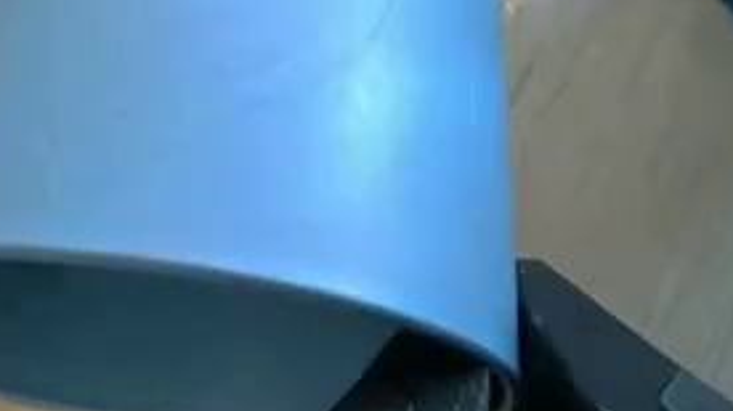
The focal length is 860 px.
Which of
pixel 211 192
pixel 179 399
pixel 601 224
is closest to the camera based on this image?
pixel 211 192

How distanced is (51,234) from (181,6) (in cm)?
2.4

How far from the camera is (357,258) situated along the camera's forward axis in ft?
0.251

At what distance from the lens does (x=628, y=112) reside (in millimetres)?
226

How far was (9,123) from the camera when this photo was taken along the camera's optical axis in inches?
2.99

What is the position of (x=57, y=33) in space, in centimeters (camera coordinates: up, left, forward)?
(1.6, 2.8, 7.9)

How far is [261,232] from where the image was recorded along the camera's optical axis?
0.074 m

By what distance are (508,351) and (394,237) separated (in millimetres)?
17

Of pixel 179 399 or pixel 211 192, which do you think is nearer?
pixel 211 192

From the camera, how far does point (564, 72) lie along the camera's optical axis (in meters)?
0.229

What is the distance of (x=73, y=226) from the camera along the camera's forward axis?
0.233ft

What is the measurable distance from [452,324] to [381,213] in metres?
0.013

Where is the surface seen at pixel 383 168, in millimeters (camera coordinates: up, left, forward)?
(4, -2, 82)

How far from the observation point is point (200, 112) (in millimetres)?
77

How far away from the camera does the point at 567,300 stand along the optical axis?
92mm

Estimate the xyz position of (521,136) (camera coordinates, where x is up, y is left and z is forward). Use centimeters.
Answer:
(1.8, -4.1, 22.5)

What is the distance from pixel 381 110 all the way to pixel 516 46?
0.509ft

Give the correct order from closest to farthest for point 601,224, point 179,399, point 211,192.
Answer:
point 211,192 → point 179,399 → point 601,224

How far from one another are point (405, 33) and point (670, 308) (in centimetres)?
15.2

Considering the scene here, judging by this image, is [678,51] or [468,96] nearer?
[468,96]

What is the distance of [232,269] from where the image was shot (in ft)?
0.235
